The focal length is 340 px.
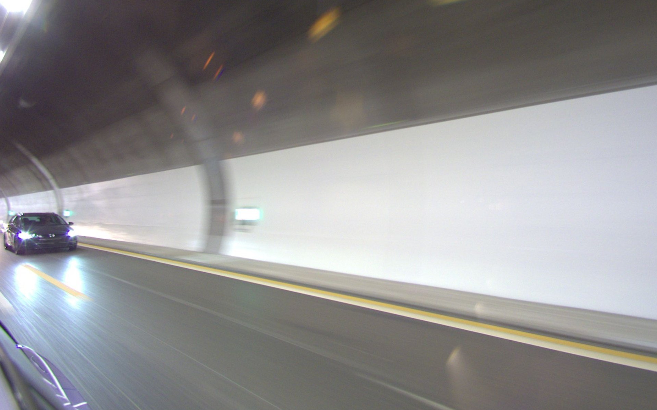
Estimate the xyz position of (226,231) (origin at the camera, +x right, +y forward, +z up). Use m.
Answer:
(-3.33, 11.14, -0.83)

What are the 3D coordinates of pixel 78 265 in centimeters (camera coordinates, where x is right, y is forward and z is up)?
(-693, 941, -163)

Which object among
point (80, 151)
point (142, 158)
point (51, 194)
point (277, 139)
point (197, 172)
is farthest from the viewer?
point (51, 194)

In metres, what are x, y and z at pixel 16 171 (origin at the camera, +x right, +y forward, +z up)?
(-25.57, 27.70, 2.64)

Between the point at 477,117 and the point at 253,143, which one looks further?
the point at 253,143

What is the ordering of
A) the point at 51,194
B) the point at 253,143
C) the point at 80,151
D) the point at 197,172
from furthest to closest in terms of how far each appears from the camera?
the point at 51,194, the point at 80,151, the point at 197,172, the point at 253,143

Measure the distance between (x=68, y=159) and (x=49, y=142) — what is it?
50.6 inches

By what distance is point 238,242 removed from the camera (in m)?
10.5

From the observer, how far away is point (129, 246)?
13.8 metres

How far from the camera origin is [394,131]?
6.96 m

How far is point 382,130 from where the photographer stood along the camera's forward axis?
7094mm

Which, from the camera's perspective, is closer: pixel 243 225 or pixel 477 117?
pixel 477 117

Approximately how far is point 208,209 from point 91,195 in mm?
12678

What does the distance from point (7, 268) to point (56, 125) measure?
10.7 meters

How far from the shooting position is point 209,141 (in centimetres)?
1090

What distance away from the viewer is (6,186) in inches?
1318

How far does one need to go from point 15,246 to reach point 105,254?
4.39 m

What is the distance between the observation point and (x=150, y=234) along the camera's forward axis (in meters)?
14.7

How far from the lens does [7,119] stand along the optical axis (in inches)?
744

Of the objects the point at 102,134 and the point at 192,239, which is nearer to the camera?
the point at 192,239

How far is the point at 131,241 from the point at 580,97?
1689cm

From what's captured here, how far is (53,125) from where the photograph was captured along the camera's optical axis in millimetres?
16883

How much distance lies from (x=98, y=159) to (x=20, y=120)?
5934 millimetres
